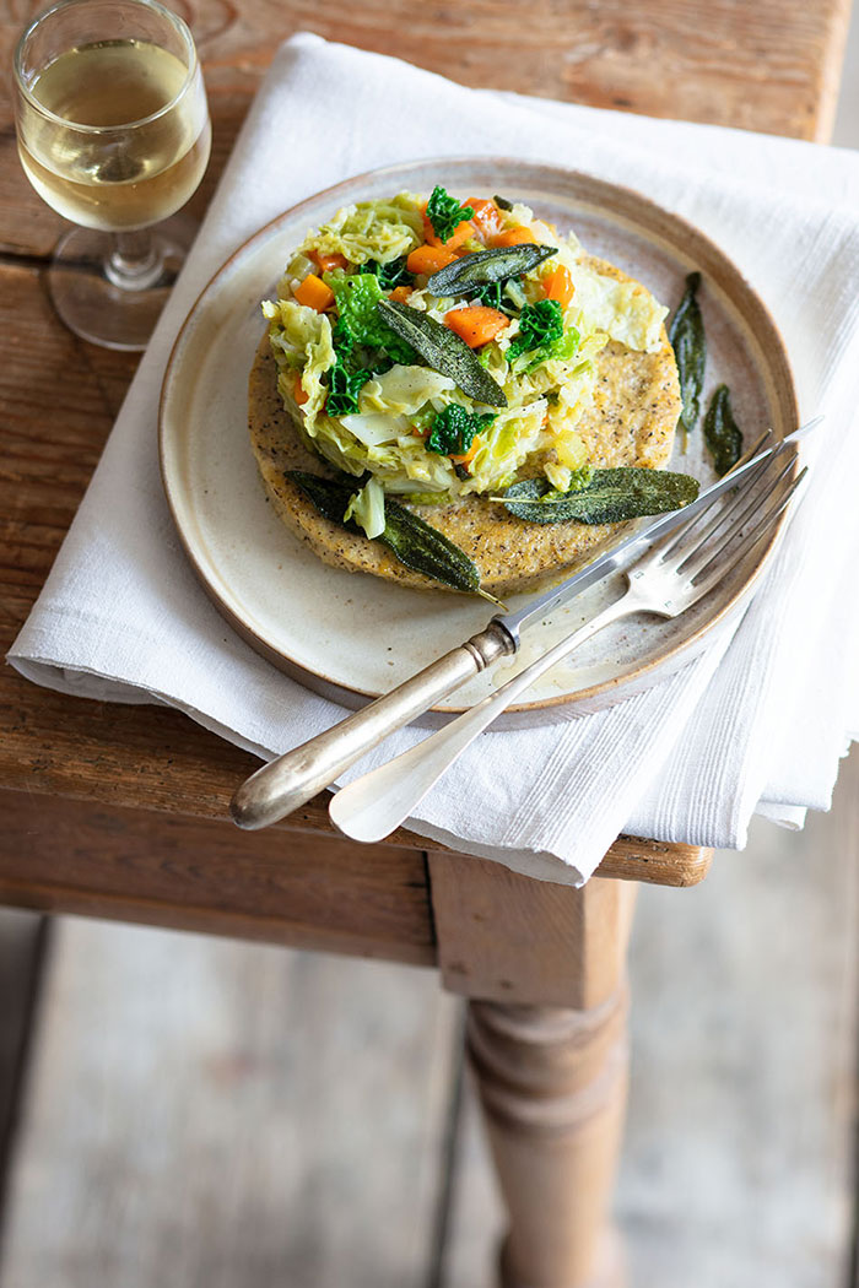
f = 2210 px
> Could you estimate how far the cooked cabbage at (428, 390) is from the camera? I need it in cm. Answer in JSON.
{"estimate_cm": 70.2}
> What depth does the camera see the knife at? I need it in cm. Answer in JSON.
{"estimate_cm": 68.4}
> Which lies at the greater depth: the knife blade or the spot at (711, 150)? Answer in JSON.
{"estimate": "spot at (711, 150)"}
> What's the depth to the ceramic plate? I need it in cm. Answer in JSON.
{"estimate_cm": 72.3}
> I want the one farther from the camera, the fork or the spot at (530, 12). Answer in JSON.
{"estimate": "spot at (530, 12)"}
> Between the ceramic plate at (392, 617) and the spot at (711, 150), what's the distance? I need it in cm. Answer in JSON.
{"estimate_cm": 24.6}
